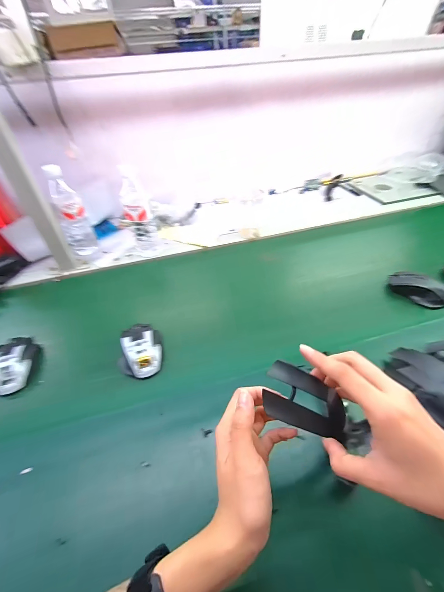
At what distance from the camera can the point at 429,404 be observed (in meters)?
0.333

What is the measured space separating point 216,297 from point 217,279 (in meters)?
0.062

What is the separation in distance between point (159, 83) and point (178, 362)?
830 millimetres

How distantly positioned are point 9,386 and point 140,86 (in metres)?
0.803

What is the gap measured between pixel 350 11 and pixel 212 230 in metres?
0.867

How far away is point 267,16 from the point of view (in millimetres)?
827

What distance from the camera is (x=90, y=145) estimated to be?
2.386 feet

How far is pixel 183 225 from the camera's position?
32.42 inches

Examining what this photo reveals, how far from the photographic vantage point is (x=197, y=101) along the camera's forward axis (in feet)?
2.696

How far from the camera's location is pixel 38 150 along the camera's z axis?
621 millimetres

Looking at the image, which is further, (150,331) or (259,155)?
(259,155)

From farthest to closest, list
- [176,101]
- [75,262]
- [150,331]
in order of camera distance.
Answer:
[176,101] > [75,262] > [150,331]

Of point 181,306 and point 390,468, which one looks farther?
point 181,306

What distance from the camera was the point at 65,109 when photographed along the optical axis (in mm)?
657

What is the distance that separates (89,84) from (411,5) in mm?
1092

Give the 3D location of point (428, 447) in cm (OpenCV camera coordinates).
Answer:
(14.7, 10.7, 18.9)

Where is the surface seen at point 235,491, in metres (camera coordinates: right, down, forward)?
(0.010, 0.151, 0.207)

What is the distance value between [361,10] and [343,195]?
602mm

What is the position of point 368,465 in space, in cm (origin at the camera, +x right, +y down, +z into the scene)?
(11.5, 13.3, 21.0)

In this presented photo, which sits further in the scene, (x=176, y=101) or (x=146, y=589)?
(x=176, y=101)

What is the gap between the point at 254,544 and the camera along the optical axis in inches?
7.87

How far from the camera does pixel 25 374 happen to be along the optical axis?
464mm

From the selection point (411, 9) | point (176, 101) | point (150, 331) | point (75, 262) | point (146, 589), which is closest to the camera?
point (146, 589)
